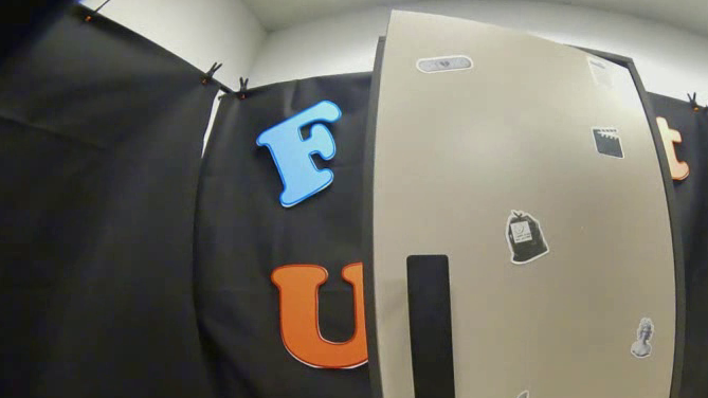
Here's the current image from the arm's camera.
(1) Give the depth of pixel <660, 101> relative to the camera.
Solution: That's 71.2 cm.
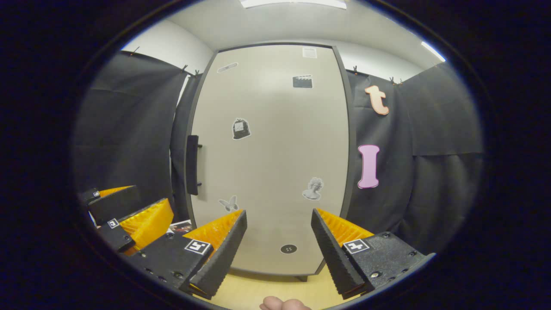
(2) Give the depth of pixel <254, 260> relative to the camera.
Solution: That's 28.7 cm.
